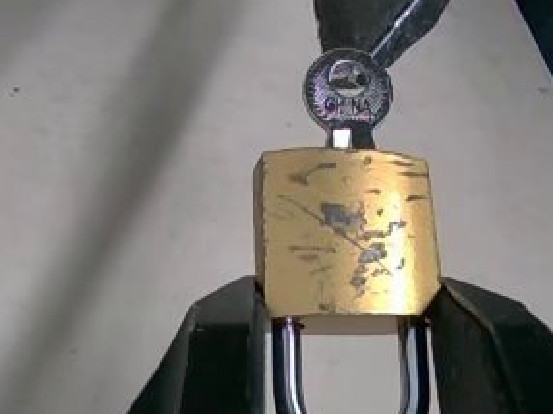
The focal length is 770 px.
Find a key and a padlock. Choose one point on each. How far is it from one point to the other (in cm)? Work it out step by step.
Key: pixel (345, 97), depth ≈ 10.2 cm
Padlock: pixel (345, 229), depth ≈ 9.0 cm
Difference in the image plane ≈ 1.8 cm
Depth difference = 10.2 - 9.0 = 1.2 cm
Total distance = √(difference in the image plane² + depth difference²) = √(1.8² + 1.2²) = 2.2 cm
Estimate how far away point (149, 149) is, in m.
0.192
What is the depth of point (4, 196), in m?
0.168
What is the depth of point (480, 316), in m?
0.084
